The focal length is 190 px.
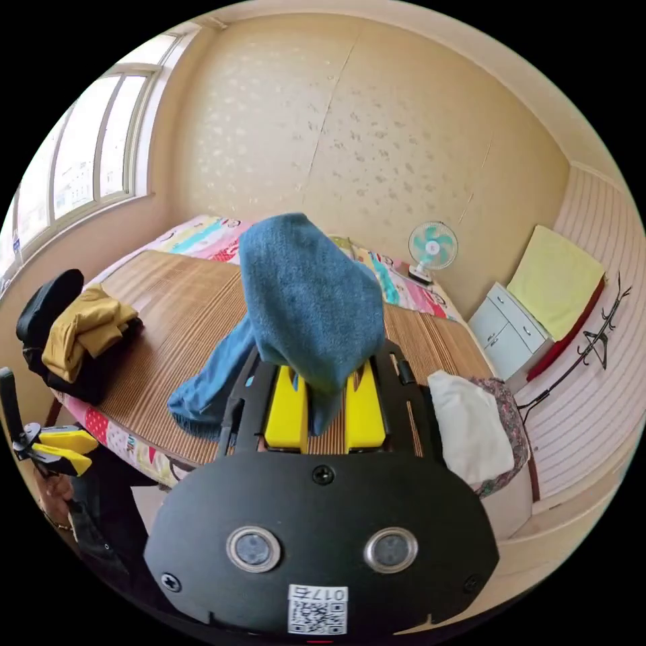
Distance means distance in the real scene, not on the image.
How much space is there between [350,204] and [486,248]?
1.380 metres

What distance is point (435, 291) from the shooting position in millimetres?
1225

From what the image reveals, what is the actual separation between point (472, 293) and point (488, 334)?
1.499 feet

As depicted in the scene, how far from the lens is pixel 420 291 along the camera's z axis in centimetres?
114.8

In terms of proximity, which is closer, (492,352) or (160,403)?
(160,403)

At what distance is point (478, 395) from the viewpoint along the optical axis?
426 millimetres

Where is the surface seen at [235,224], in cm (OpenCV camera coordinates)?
(-68.8, -81.7, 123.7)

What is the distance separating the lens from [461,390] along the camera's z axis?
1.399ft

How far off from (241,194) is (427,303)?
1567 mm

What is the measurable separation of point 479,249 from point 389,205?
3.264 feet

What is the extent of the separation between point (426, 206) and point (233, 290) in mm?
1505

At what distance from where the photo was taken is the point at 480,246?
1314 millimetres

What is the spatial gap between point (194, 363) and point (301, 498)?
51.3 cm

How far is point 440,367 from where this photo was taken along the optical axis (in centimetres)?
64.8

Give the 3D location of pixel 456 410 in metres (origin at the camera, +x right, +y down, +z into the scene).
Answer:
(0.339, 0.206, 0.391)

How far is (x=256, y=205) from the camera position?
1.246 meters

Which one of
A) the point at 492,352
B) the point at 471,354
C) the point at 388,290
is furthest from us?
the point at 492,352

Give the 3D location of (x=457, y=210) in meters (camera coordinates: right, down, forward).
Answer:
(1.107, -0.992, 1.152)

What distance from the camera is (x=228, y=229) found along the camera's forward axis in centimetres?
113.2

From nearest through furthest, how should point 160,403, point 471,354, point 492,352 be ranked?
point 160,403
point 471,354
point 492,352

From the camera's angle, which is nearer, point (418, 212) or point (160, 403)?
point (160, 403)

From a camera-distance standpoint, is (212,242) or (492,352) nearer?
(212,242)

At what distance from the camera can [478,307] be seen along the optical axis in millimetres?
1700
